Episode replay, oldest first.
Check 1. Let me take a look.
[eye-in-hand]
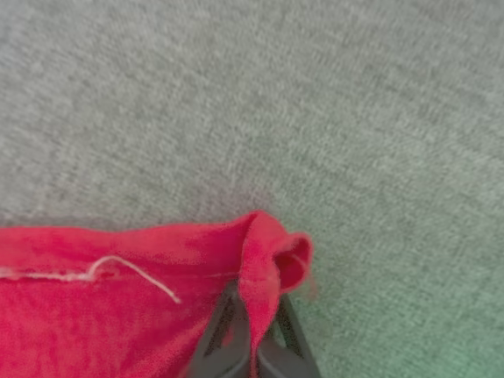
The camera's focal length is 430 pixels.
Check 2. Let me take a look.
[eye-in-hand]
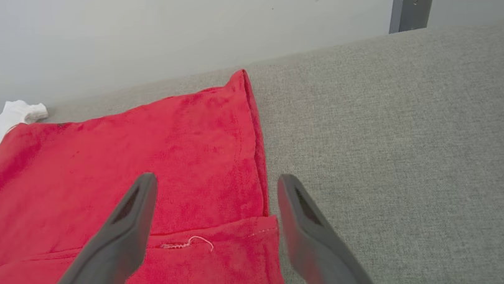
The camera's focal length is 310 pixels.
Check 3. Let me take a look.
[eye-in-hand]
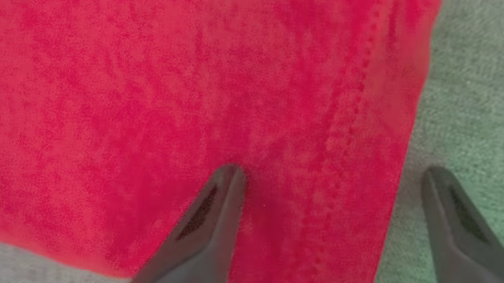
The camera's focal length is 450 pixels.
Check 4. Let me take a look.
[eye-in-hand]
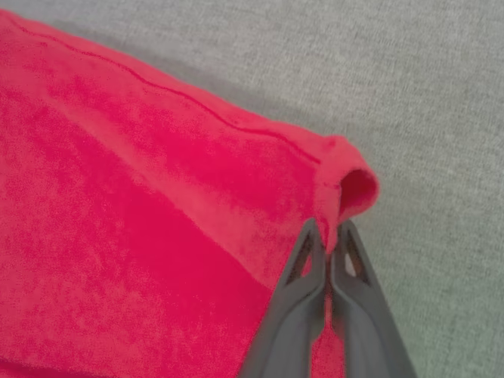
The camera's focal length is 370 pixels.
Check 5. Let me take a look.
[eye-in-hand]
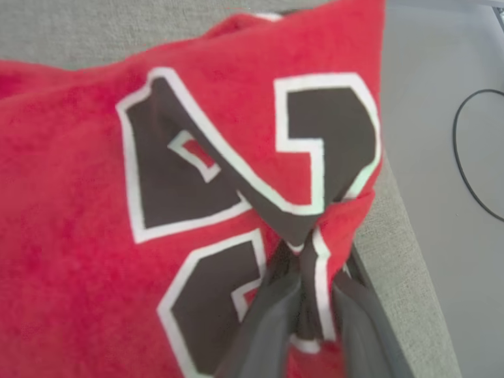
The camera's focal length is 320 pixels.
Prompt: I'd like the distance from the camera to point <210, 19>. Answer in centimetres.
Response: 18.7 centimeters.

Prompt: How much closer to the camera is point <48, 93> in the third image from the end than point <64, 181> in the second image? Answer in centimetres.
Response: 14.6 centimeters.

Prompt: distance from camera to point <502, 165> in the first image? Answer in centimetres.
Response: 10.9 centimeters.

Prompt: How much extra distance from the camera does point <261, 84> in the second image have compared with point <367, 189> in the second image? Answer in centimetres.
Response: 9.9 centimeters.

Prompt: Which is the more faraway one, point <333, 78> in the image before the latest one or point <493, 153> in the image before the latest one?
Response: Point <333, 78> in the image before the latest one.

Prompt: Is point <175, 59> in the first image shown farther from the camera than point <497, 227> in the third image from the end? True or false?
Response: True.

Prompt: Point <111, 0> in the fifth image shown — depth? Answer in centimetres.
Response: 17.5 centimeters.

